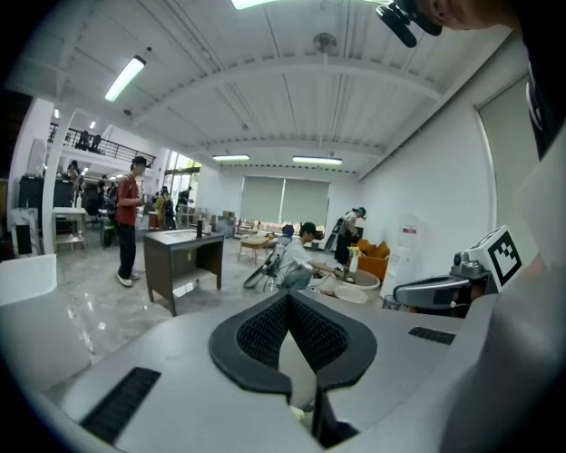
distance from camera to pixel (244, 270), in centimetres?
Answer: Approximately 238.6 centimetres.
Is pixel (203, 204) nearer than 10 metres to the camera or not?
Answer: Yes
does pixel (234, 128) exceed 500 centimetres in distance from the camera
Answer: No
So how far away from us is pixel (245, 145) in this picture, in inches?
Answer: It's roughly 119.1 inches from the lens.
